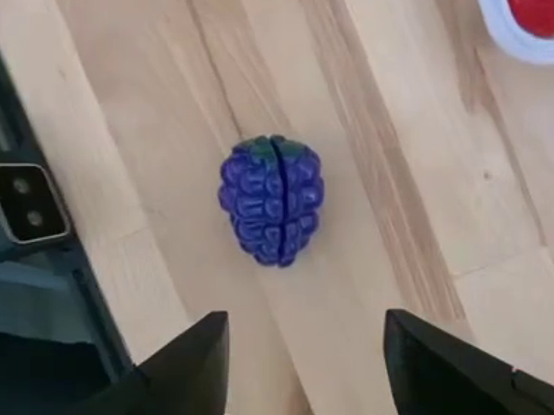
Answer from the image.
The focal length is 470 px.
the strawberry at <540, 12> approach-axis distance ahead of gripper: 5 in
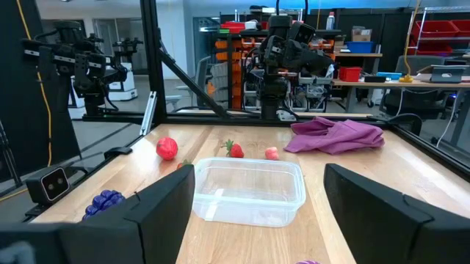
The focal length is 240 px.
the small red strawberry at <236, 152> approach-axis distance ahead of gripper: 16 in
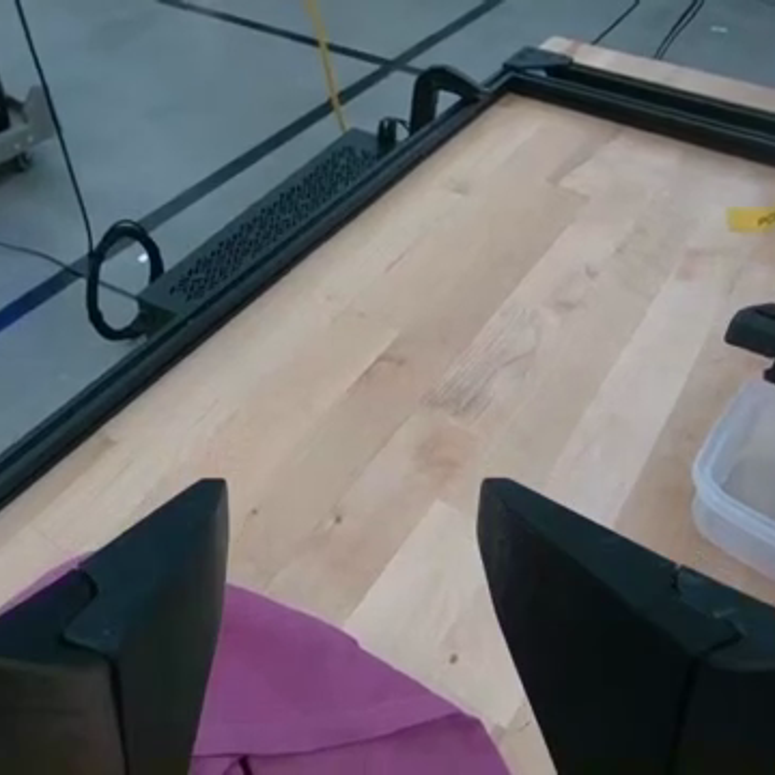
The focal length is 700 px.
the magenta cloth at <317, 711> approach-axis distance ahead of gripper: 6 in
